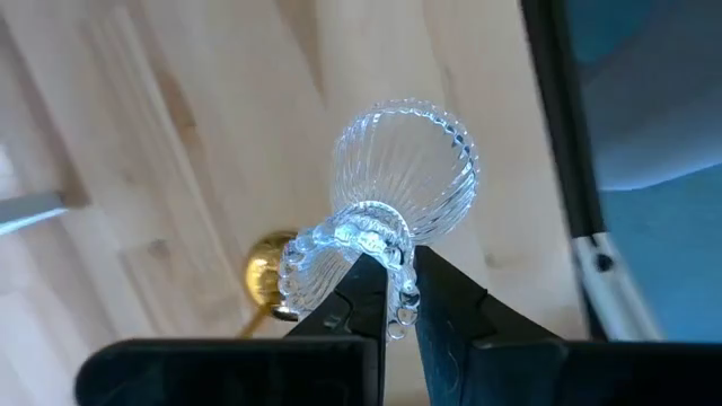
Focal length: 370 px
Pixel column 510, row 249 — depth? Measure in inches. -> 9.3 inches.
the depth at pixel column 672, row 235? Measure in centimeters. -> It's roughly 22.1 centimeters from the lens.
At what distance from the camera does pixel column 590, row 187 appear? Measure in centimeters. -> 22.1 centimeters or so.
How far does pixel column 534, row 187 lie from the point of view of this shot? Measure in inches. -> I'd estimate 8.9 inches.
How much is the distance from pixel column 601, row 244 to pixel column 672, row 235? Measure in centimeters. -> They're about 4.3 centimeters apart.
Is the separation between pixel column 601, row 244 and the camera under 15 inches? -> yep
